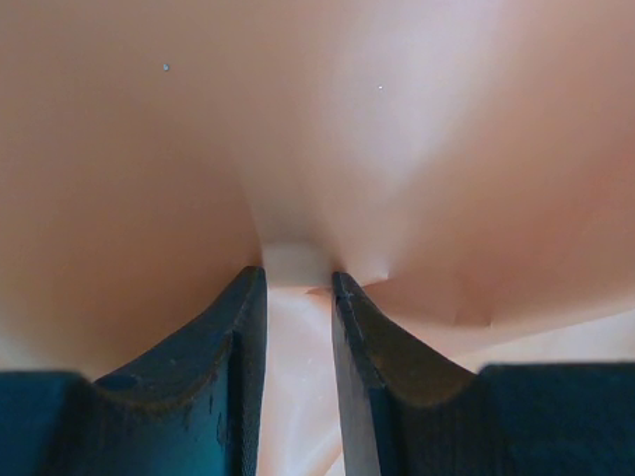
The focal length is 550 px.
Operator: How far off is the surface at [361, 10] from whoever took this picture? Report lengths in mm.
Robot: 114
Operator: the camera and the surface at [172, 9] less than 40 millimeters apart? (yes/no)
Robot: no
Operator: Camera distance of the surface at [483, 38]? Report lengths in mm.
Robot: 124
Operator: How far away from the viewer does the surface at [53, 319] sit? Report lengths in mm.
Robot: 130
